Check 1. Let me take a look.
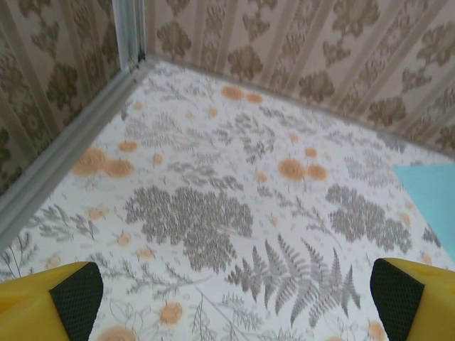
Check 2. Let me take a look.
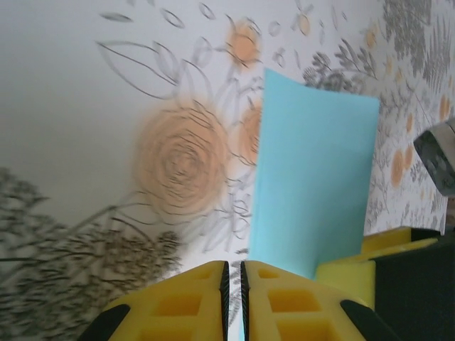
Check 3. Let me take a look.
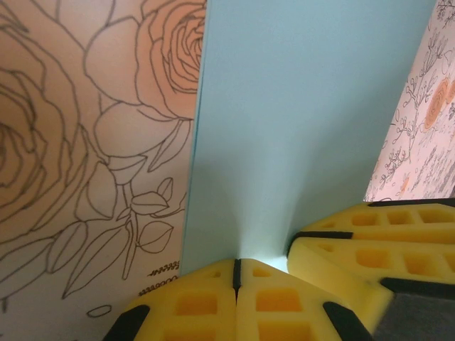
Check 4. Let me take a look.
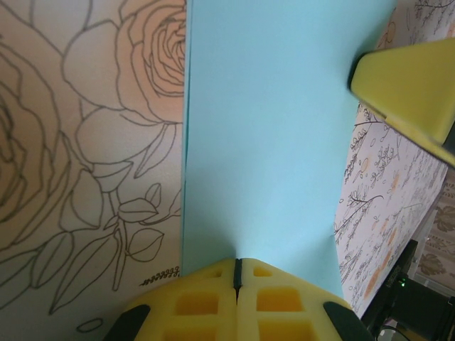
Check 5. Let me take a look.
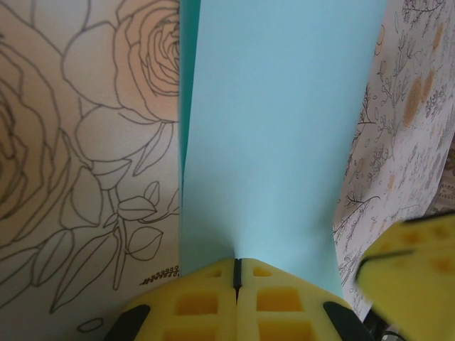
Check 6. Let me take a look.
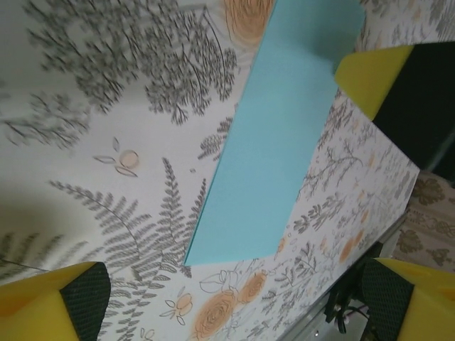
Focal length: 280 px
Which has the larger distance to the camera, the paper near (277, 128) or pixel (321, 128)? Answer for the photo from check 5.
pixel (321, 128)
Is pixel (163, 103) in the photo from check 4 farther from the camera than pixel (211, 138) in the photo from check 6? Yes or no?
no
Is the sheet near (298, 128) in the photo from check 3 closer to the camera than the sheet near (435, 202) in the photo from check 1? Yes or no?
yes
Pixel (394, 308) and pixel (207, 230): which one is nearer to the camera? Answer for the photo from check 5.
pixel (207, 230)
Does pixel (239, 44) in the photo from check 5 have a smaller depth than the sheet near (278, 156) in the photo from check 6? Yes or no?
yes
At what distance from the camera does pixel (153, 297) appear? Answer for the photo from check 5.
67 millimeters
